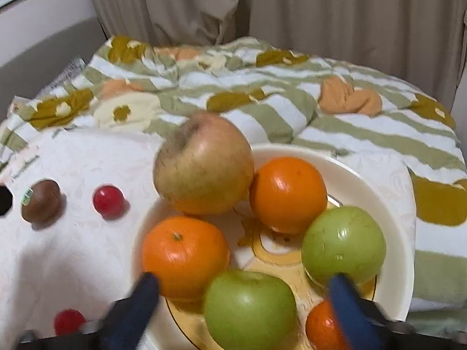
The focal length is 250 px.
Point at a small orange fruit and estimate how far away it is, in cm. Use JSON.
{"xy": [288, 193], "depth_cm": 16.3}
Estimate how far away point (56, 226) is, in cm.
22.4
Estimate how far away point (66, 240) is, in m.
0.211
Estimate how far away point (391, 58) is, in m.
0.885
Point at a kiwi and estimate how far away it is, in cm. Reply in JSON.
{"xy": [42, 200], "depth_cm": 20.8}
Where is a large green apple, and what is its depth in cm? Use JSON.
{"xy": [250, 309], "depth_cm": 11.1}
